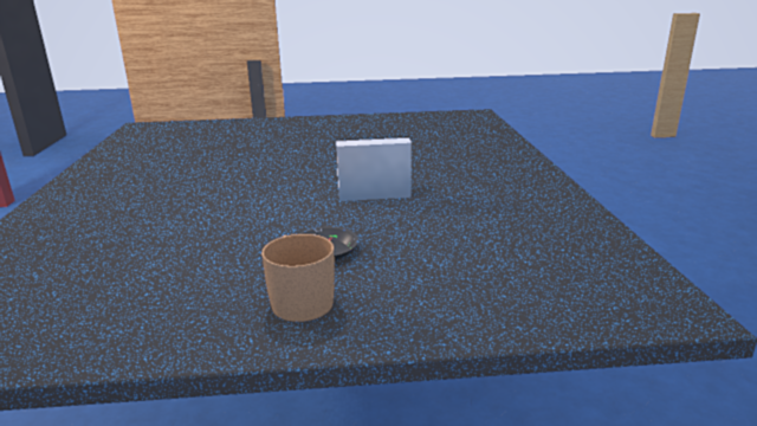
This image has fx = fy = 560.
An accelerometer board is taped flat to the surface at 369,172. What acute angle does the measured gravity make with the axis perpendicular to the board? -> 90°
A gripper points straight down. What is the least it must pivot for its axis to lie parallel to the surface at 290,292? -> 3°
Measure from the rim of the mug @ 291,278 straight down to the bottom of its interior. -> 7.4 cm
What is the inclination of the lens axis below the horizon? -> 24°
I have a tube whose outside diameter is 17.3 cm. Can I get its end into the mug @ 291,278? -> no
